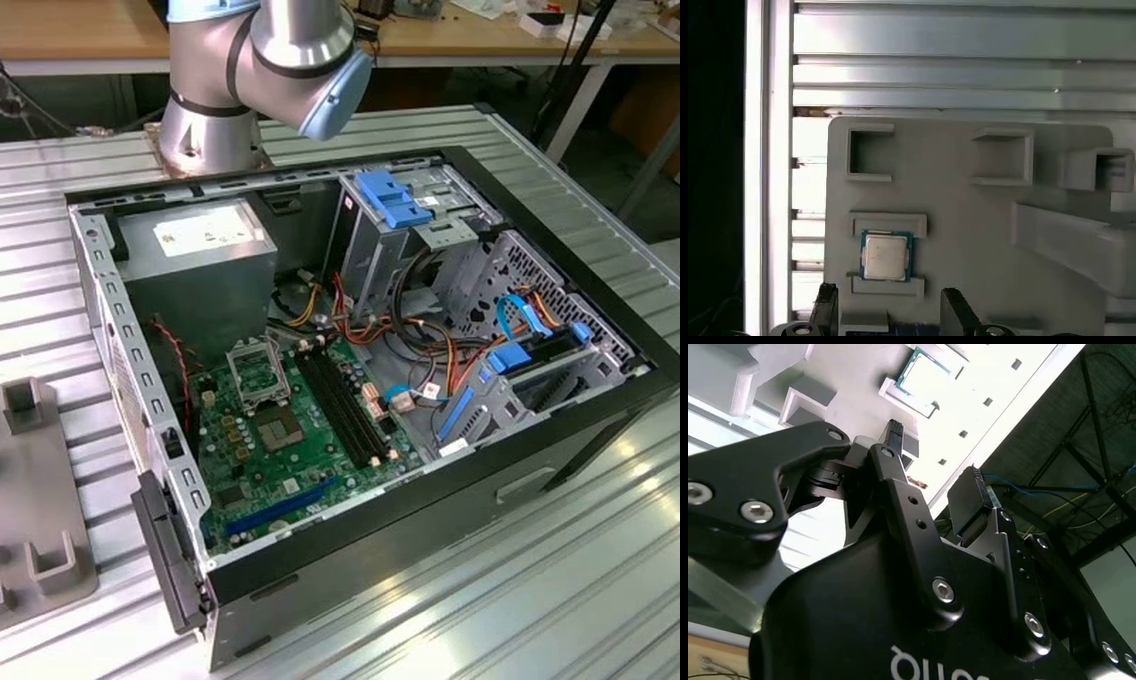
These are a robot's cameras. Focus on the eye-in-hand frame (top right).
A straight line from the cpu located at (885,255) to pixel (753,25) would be 20.2 cm long.
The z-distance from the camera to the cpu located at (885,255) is 28.8 cm.
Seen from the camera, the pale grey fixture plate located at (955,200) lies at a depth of 30.6 cm.
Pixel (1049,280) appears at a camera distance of 31.4 cm.
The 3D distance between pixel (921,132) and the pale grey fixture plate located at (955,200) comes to 5.8 cm.
